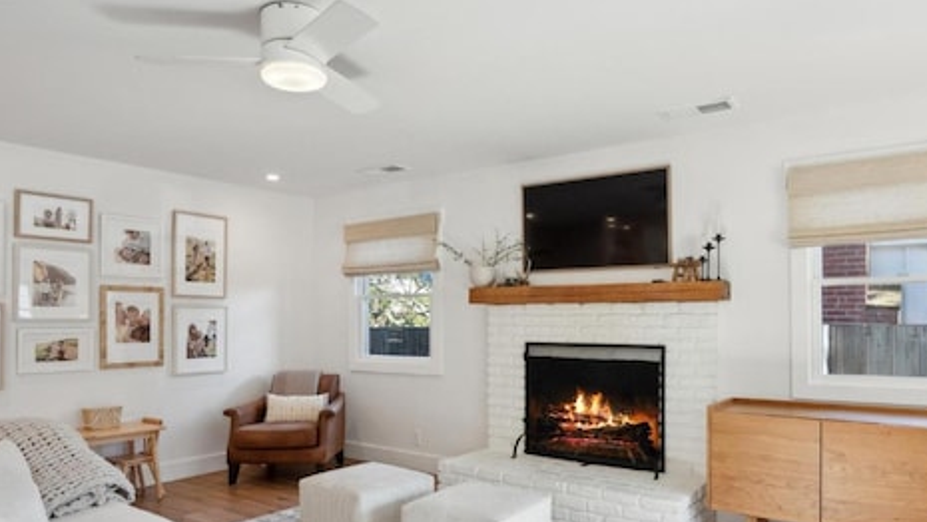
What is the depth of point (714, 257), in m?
4.043
